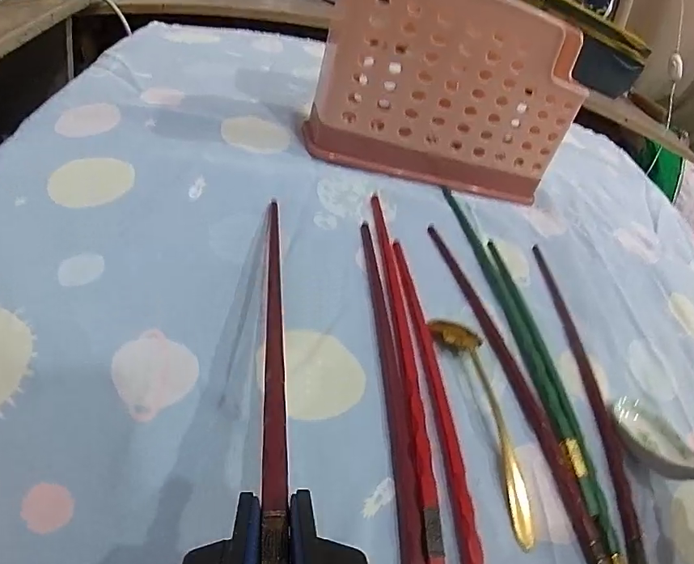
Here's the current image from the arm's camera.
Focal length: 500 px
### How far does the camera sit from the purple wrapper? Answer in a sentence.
I don't see any purple wrapper in this image.

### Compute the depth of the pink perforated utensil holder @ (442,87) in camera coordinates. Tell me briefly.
Roughly 0.302 m.

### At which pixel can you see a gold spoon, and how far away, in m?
(494,416), 0.205 m

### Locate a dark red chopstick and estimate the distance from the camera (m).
(275,367), 0.175 m

